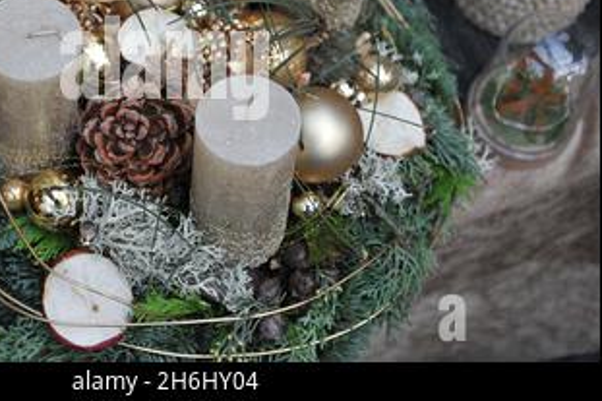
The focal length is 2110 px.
### Determine the physical width of the pine cone seen at (138, 142).
0.07 m.

### Is the silver pillar candle seen at (244, 165) small enough across to fit a 0.08 m opening?
Yes.

### What's the camera depth reading for the pine cone seen at (138, 142)?
1.23 m.

### What is the real-world size of the matte gold ornament seen at (328, 136) at its longest?
0.05 m.

### Along its longest axis, how long is the silver pillar candle seen at (244, 165)?
0.10 m.

